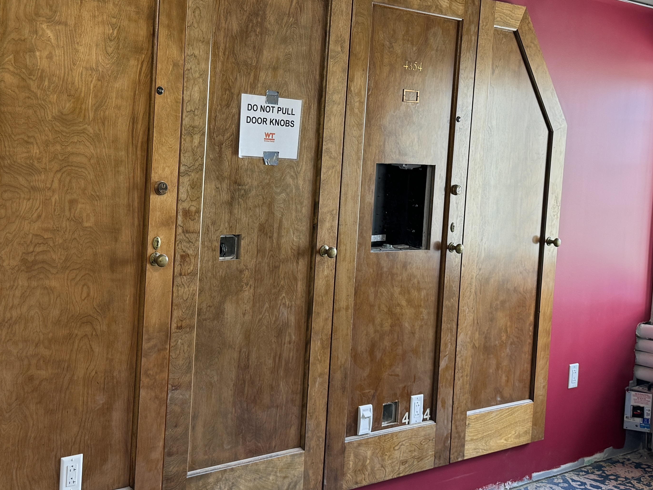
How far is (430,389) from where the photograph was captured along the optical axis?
15.1 ft

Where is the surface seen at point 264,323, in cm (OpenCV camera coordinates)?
(-26, 32, 385)

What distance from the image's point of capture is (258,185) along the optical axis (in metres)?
3.75

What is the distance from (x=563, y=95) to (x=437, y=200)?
3.95 feet

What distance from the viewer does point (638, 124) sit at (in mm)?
5748

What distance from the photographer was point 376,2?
160 inches

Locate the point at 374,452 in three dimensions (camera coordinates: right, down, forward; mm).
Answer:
(217, 950, 4345)

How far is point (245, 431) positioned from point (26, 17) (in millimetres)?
1857

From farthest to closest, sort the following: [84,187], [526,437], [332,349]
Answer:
[526,437], [332,349], [84,187]

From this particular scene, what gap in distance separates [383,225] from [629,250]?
2156mm

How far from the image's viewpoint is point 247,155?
3690 millimetres

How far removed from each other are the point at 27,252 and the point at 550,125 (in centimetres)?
303

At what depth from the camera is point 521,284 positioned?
5.04m

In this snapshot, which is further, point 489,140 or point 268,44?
point 489,140

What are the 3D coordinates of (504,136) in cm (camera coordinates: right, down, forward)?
(91, -56, 480)

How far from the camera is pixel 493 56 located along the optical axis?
15.3 feet

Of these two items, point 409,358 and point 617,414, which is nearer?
point 409,358

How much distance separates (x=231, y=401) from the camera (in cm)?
378

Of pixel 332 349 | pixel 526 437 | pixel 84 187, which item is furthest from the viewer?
pixel 526 437

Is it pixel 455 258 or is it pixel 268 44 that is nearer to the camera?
pixel 268 44

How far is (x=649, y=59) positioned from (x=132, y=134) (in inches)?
145

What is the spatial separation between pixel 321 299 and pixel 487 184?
1.23 metres

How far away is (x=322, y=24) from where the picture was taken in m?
3.89
